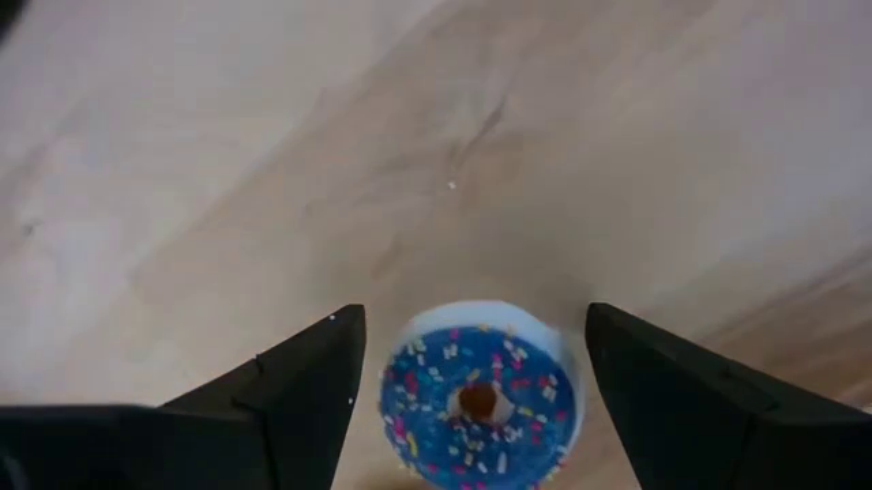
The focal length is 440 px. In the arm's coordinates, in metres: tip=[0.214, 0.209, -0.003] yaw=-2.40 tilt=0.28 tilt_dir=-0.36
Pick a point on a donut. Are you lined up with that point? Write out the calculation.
Donut: at (483, 389)
Going straight down, the gripper lands at: (480, 327)
Gap right in the picture ≈ 0.001 m
Gap up in the picture ≈ -0.011 m
Picture right, in the arm's axes = (cos(yaw), sin(yaw)) = (cos(-2.40), sin(-2.40)) = (-0.737, -0.675)
Picture up, in the arm's axes = (-sin(yaw), cos(yaw)) = (0.675, -0.737)
Move = gap right × picture right + gap up × picture up = 0.001 × (-0.737, -0.675) + (-0.011) × (0.675, -0.737) = (-0.008, 0.007) m
New position = tip + move = (0.214, 0.209) + (-0.008, 0.007) = (0.206, 0.216) m
Distance to move = √((-0.008)² + 0.007²) = 0.011 m
Lined up (within 0.02 m)? 0.011 < 0.02, so yes
